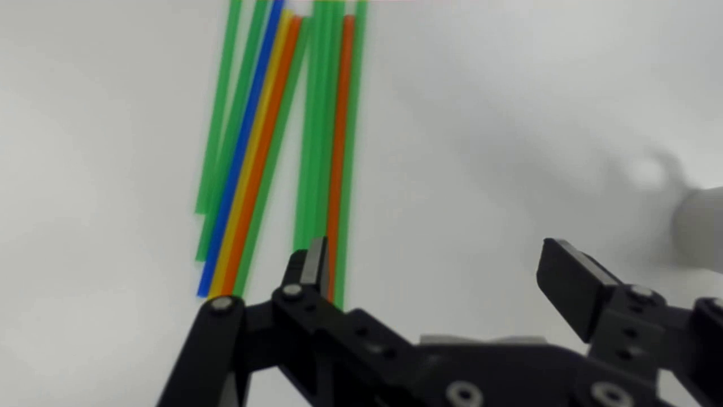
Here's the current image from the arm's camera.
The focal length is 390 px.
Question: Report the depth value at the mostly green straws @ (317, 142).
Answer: Maybe 290 mm.

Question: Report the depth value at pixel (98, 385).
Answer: Maybe 284 mm.

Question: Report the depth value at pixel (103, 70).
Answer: Maybe 288 mm.

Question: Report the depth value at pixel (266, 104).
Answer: Maybe 290 mm.

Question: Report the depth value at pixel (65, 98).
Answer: Maybe 286 mm.

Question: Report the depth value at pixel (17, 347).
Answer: Maybe 282 mm.

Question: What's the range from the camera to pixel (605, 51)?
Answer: Somewhere near 302 mm.

